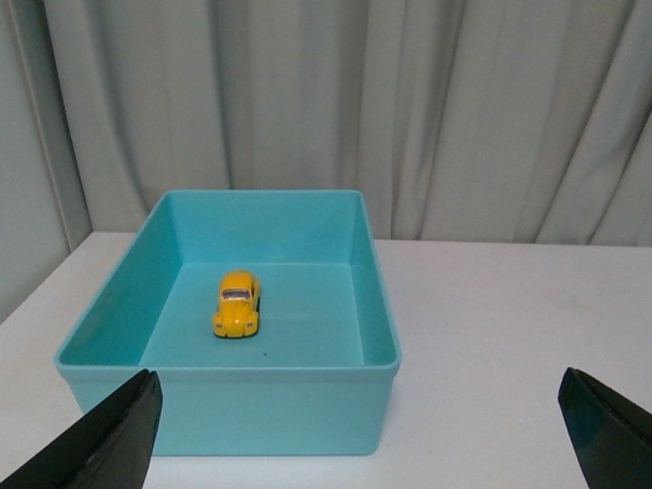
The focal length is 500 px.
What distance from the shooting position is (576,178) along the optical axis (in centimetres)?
63.9

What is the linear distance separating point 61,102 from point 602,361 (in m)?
0.682

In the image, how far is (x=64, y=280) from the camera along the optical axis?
1.991 feet

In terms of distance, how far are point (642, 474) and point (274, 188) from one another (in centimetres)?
58.6

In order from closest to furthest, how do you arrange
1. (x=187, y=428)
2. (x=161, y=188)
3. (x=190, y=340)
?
(x=187, y=428), (x=190, y=340), (x=161, y=188)

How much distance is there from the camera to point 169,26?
545 mm

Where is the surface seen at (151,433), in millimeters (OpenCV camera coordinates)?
(-34, 37, 94)

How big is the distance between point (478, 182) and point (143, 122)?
16.83 inches

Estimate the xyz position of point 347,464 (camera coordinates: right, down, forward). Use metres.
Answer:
(0.017, 0.171, 0.377)

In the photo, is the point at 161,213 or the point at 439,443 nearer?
the point at 439,443

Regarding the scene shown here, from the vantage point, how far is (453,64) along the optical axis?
57.4cm

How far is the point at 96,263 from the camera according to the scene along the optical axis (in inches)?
25.51

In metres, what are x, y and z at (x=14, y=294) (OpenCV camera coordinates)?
(-0.354, 0.056, 0.546)

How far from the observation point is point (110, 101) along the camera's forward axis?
59.3 cm

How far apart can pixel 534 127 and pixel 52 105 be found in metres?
0.581

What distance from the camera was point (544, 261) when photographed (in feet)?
2.282

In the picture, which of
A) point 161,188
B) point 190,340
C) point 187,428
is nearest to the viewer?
point 187,428

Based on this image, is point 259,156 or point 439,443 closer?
point 439,443

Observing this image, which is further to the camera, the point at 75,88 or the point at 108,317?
the point at 75,88

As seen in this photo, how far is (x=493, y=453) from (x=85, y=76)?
0.578 meters

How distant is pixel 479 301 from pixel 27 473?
0.579 metres

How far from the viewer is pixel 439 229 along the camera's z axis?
2.232 feet

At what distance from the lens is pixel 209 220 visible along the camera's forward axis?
60.4 centimetres
